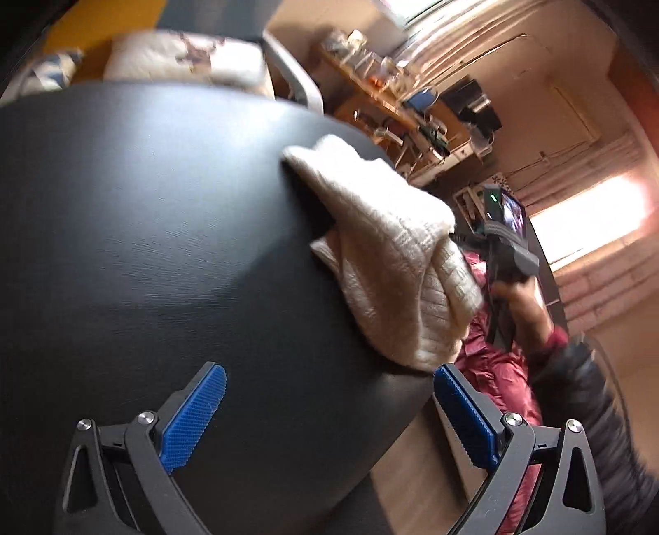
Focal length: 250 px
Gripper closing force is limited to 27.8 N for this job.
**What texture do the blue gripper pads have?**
Small raised bumps

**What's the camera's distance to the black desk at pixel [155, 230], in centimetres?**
The depth is 17.3cm.

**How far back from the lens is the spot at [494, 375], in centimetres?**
It's about 74.1cm away.

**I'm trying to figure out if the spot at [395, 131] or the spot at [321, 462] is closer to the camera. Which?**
The spot at [321, 462] is closer to the camera.

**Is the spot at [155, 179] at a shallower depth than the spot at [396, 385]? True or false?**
True

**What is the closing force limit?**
The gripper closing force limit is 27.8 N.

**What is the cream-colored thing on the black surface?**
It is a crumpled piece of soft cloth, like a towel.

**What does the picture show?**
A gripper with blue pads faces a crumpled cream cloth on a black tabletop, while a person in a dark jacket holds a handheld device in a room with a cluttered desk and a bright window.

